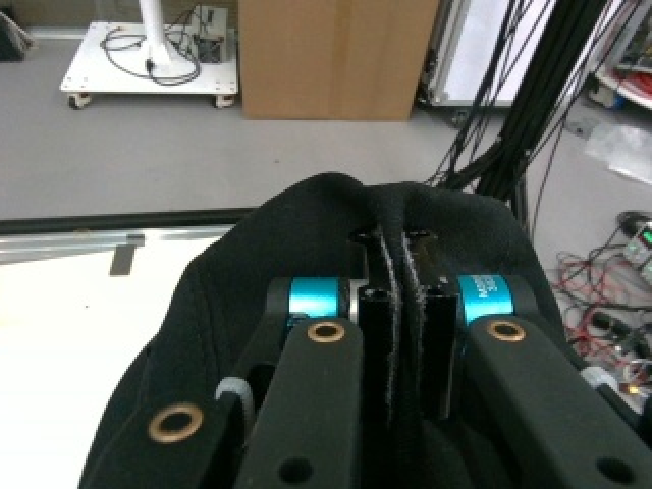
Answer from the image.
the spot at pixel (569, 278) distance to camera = 1.43 m
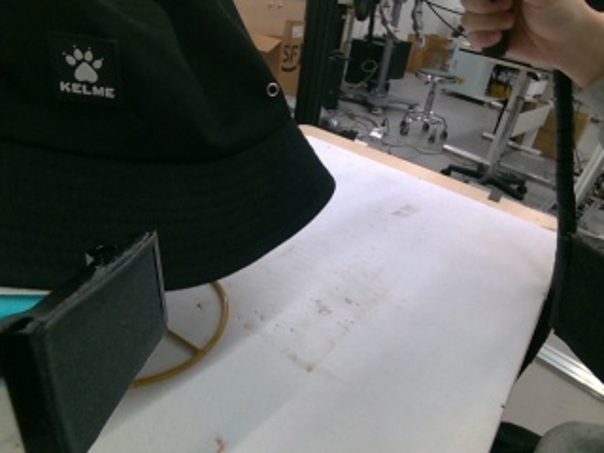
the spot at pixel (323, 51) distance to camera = 1.75 m
